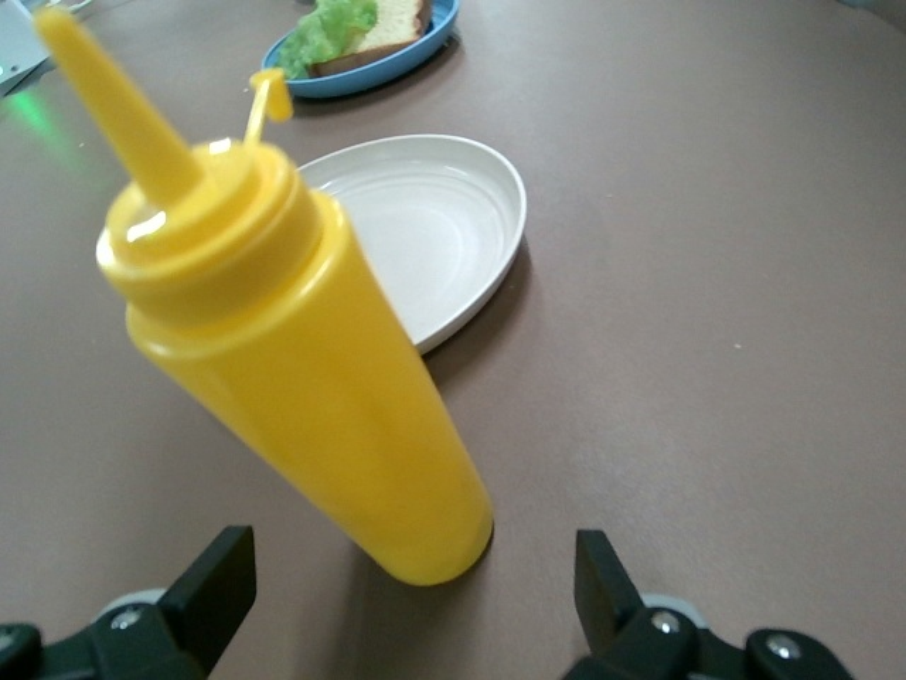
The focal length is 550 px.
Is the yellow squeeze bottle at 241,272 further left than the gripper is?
yes
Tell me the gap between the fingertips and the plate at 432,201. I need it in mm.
223 mm
